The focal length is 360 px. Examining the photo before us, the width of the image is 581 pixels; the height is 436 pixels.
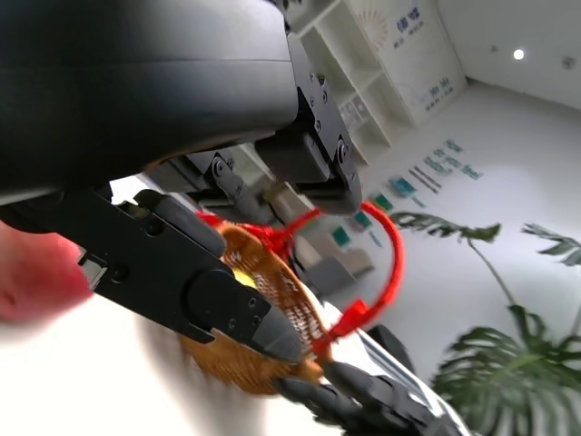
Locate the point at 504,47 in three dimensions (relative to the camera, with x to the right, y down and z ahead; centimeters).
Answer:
(193.1, -157.8, 329.4)

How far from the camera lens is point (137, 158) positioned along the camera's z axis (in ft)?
0.211

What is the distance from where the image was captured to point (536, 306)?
2.407m

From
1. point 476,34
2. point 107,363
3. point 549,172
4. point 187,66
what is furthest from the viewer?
point 476,34

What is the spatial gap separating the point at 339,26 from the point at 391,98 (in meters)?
0.993

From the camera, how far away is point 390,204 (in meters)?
3.765

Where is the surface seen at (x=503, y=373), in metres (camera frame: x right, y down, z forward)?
(0.795, 0.596, 1.362)

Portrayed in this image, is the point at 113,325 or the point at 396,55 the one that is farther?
the point at 396,55

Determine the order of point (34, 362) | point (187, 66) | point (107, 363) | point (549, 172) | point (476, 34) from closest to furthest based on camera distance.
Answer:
point (187, 66)
point (34, 362)
point (107, 363)
point (549, 172)
point (476, 34)

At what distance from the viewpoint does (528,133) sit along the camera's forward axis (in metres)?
3.226

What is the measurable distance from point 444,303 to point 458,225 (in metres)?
1.020

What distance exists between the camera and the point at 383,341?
7.433ft

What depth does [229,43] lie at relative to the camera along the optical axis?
7.3 cm

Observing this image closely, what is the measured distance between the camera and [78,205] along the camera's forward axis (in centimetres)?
8.1

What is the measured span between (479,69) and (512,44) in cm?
62.6

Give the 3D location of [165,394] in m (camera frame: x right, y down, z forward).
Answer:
(-0.103, 0.140, 0.283)

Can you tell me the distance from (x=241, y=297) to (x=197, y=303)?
1.3 cm

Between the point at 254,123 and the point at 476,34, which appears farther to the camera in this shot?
the point at 476,34

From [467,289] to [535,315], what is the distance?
135.9 centimetres

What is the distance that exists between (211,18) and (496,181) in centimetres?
357.5

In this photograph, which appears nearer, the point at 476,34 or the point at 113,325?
the point at 113,325

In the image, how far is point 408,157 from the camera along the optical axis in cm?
400.5

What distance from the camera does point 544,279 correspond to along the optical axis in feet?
8.120
